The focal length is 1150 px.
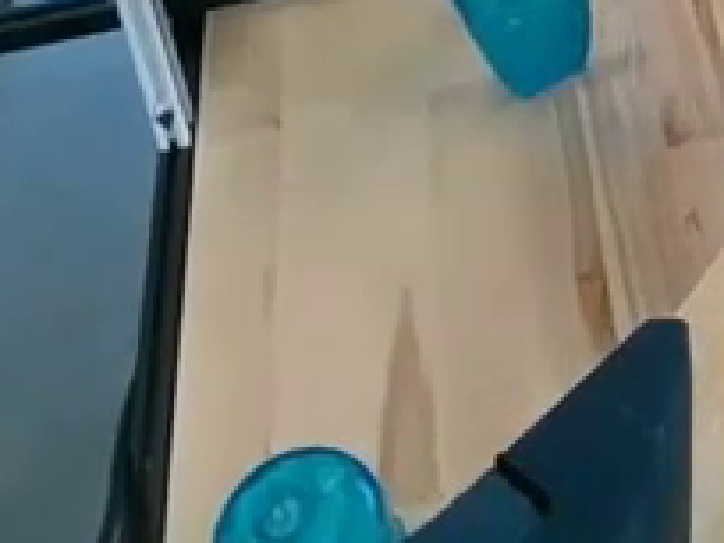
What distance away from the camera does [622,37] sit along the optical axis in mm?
664

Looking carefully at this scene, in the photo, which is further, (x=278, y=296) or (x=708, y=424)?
(x=278, y=296)

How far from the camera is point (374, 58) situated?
0.718 meters

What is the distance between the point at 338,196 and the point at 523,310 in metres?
0.136

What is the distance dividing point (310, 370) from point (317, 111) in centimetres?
17.0

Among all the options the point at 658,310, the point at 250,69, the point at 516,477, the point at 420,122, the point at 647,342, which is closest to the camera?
the point at 516,477

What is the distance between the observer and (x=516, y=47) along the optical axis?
613mm

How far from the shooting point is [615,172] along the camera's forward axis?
0.619m

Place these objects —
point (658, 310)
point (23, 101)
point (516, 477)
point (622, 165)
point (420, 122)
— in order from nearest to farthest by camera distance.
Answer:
point (516, 477)
point (658, 310)
point (622, 165)
point (420, 122)
point (23, 101)

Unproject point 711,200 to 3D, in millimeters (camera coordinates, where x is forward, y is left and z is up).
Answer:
(590, -182, 36)

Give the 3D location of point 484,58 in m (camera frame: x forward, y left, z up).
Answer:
(0.688, -0.072, 0.127)

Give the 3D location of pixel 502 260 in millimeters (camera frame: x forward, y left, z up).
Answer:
(615, -74, 5)

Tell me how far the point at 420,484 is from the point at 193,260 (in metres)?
0.195

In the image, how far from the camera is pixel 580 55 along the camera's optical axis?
62.6 cm

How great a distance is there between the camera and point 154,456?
625 mm

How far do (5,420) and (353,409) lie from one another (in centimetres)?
122.9

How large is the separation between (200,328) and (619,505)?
0.597 metres

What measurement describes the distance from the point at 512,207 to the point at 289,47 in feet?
0.651

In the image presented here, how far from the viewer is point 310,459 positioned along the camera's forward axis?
19.74 inches

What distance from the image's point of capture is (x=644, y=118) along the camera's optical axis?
0.630 m

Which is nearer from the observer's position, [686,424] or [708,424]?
[686,424]

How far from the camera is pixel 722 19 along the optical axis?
2.122 ft
